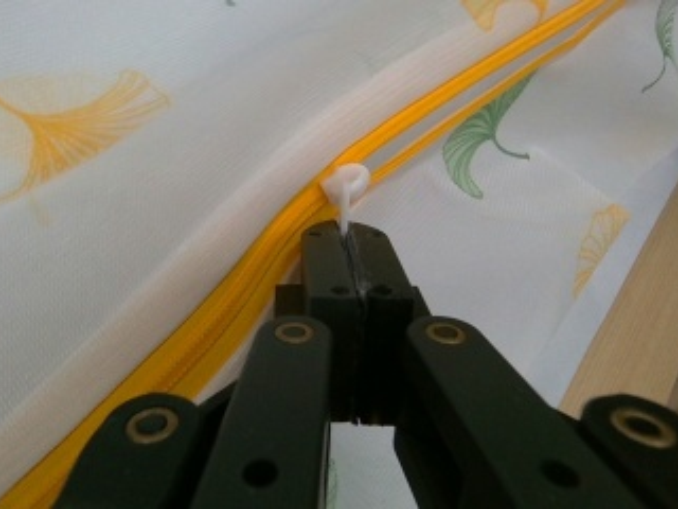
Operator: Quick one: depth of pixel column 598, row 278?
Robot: Maybe 21.5 cm.
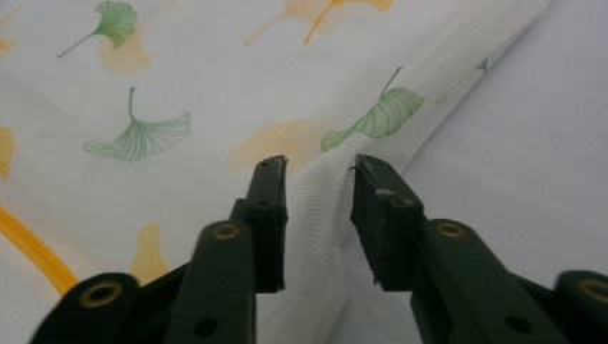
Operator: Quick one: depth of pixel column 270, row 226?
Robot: Maybe 7.8 cm.
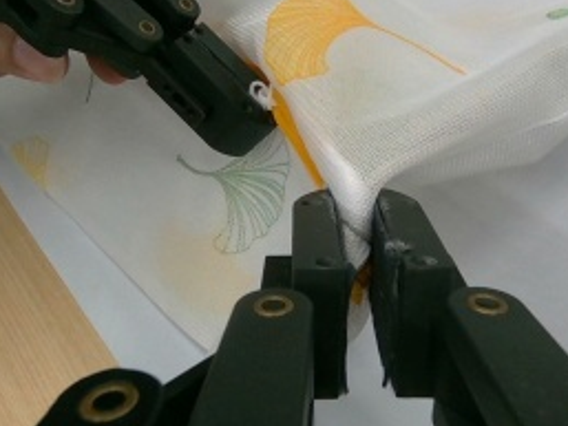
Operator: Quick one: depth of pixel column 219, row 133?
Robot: Maybe 16.7 cm.
